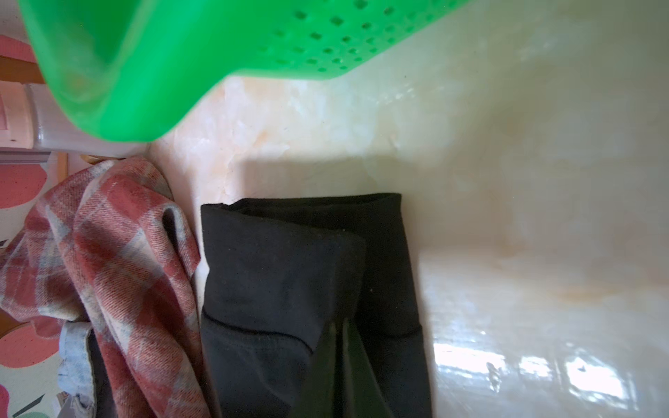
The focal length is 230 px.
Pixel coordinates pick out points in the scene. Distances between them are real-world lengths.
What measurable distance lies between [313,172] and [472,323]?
0.367ft

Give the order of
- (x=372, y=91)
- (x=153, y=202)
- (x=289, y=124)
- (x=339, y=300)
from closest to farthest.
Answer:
(x=339, y=300) < (x=372, y=91) < (x=289, y=124) < (x=153, y=202)

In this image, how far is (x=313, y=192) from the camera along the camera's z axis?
0.149m

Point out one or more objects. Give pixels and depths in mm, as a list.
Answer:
- black skirt (283, 261): 114 mm

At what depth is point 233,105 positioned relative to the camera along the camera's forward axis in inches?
7.07

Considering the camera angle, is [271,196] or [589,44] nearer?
[589,44]

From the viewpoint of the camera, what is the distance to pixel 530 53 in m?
0.088

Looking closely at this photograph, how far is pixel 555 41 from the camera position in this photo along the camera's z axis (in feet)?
0.275

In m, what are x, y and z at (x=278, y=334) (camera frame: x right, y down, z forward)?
(-0.030, 0.065, 0.124)

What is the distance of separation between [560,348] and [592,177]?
0.208 ft

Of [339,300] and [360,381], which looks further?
[339,300]

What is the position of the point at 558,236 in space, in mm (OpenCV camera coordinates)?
(86, 12, 90)

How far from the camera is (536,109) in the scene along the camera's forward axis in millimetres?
89

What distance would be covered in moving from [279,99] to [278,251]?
0.095 m

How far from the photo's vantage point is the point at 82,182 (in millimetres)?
252

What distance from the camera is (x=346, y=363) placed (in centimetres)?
7.1

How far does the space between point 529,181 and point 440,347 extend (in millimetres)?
84

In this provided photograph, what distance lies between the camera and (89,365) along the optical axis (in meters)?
0.297
